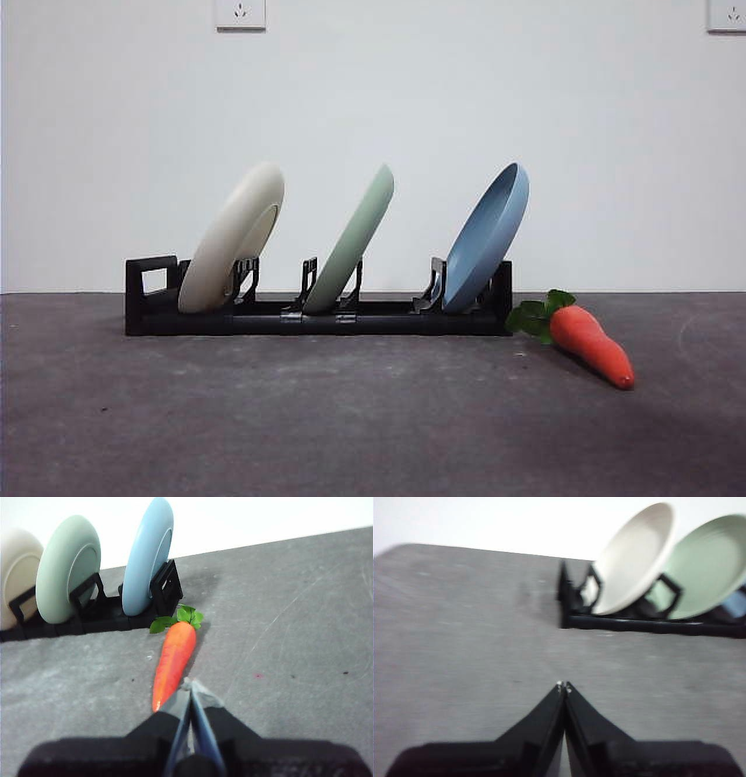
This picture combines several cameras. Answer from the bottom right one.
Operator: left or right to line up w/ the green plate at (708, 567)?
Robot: right
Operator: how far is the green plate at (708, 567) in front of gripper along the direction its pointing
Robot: 36 cm
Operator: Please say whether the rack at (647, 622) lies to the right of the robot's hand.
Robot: yes
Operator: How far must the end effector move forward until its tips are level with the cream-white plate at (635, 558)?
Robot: 35 cm
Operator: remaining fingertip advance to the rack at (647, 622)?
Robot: 32 cm
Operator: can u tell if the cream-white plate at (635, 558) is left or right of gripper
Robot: right
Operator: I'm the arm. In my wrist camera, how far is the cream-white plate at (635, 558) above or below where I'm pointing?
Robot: up by 4 cm
